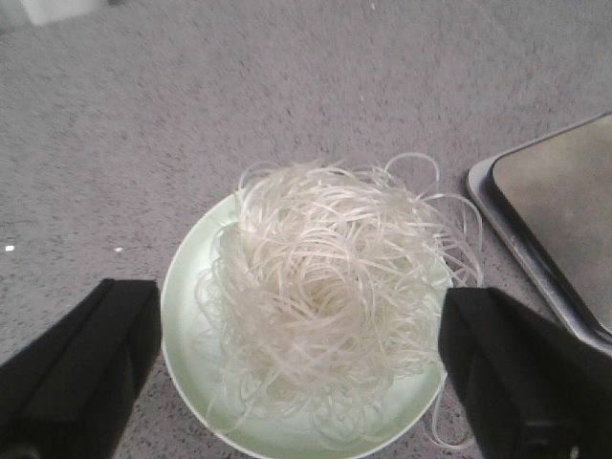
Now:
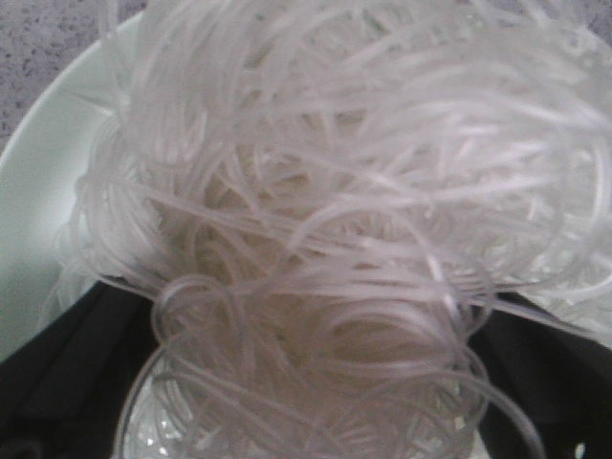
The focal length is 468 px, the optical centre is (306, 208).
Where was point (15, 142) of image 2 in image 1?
[195, 232]
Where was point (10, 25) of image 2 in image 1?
[191, 195]
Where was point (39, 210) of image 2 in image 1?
[197, 261]
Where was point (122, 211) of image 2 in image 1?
[236, 250]
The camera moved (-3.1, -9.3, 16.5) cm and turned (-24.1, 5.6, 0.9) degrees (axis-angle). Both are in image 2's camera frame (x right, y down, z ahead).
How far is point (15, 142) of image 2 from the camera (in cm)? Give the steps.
Match in image 1: (195, 232)
Lens distortion: small
Without the rotation = (195, 232) rotated by (24.1, -5.6, -0.9) degrees = (134, 27)
Disparity in x = 134 − 15 = 119 px
Pixels from centre = 134 − 306 = -172 px
Depth = (focal length × move right − pixels from centre × move ahead) ÷ disparity = (468 × (-3.1) − (-172) × 16.5) ÷ 119 = (-1450.8 − (-2838)) ÷ 119 = 1387.2 ÷ 119 = 11.7 cm
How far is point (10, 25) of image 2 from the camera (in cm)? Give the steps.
Match in image 1: (191, 195)
Lens distortion: small
Without the rotation = (191, 195) rotated by (24.1, -5.6, -0.9) degrees = (123, -19)
Disparity in x = 123 − 10 = 113 px
Pixels from centre = 123 − 306 = -183 px
Depth = (focal length × move right − pixels from centre × move ahead) ÷ disparity = (468 × (-3.1) − (-183) × 16.5) ÷ 113 = (-1450.8 − (-3019.5)) ÷ 113 = 1568.7 ÷ 113 = 13.9 cm
